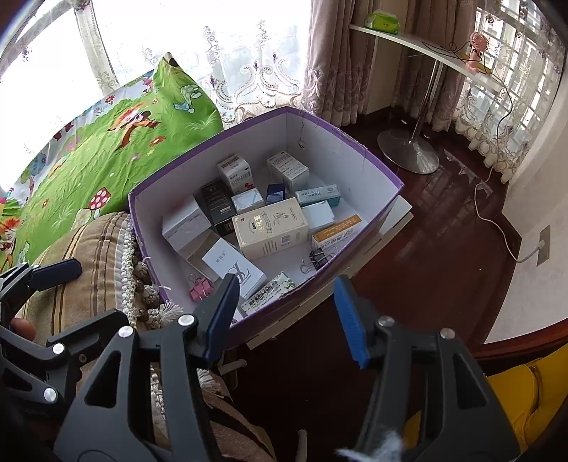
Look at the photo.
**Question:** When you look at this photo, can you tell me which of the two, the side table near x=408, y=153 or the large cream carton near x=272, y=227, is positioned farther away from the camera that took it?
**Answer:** the side table

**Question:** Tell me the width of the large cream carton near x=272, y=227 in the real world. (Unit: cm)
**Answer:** 6.5 centimeters

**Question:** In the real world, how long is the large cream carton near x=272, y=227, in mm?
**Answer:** 94 millimeters

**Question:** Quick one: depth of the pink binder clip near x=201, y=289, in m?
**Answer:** 0.276 meters

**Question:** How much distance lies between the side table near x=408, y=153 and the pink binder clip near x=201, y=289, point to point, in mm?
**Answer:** 1333 millimeters

